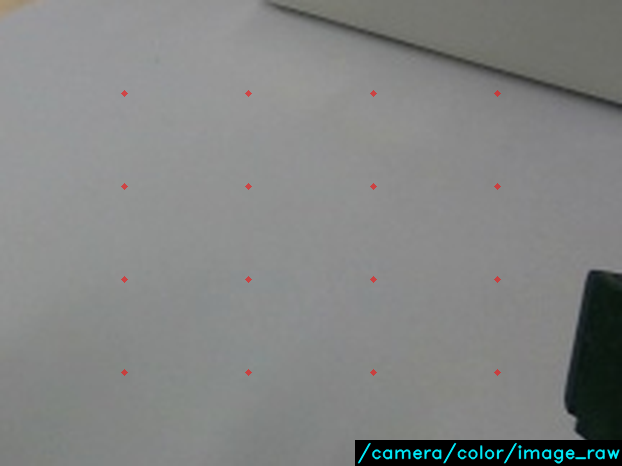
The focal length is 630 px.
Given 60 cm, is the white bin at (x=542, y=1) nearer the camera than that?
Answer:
yes
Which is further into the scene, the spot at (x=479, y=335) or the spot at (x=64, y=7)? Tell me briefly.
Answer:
The spot at (x=64, y=7).
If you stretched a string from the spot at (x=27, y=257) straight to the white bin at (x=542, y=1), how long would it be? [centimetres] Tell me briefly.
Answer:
Best guess: 27.3 cm.
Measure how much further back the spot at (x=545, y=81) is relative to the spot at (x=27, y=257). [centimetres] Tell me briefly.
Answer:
My estimate is 10.7 cm.
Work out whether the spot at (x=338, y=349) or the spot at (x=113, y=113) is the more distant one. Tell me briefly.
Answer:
The spot at (x=113, y=113), it's more distant.
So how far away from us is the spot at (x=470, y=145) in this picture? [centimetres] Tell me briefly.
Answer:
Estimated at 32.4 cm.
